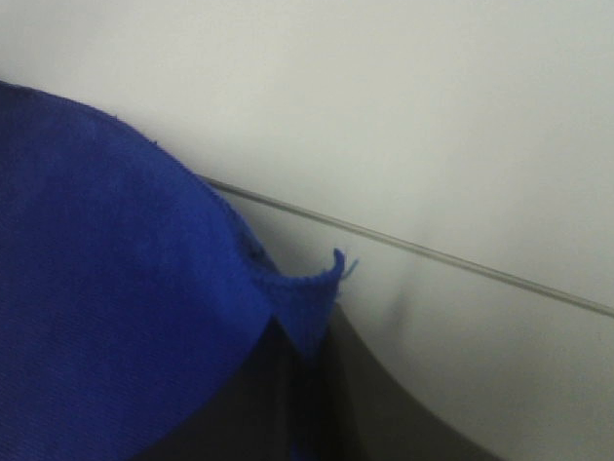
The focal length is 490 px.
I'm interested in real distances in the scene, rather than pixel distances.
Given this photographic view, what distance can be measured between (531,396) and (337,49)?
6.64 inches

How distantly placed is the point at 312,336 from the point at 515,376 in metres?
0.098

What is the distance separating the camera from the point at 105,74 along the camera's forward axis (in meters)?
0.241

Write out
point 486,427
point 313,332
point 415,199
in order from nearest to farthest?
1. point 313,332
2. point 486,427
3. point 415,199

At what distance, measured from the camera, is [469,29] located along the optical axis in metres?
0.231

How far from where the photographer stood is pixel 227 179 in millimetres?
210

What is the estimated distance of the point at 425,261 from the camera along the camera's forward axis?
18.7cm

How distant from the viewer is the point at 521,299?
0.583 ft

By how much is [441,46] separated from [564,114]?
2.48 inches

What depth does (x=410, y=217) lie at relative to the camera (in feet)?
0.638

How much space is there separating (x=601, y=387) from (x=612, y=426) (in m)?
0.012

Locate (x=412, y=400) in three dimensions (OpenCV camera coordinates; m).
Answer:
(0.017, 0.027, 0.079)

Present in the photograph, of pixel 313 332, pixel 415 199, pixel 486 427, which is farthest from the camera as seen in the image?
pixel 415 199

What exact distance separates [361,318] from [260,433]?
115mm

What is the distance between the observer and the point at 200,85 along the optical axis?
0.232 metres

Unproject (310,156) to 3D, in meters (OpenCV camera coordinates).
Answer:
(0.001, -0.032, 0.210)

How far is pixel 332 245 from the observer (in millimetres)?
193

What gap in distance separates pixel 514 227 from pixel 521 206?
1.0 cm

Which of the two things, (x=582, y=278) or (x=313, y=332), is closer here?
(x=313, y=332)

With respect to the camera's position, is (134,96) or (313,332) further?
(134,96)

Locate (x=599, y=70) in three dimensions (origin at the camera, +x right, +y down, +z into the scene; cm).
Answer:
(12.9, -7.1, 21.6)

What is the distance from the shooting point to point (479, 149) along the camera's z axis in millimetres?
205
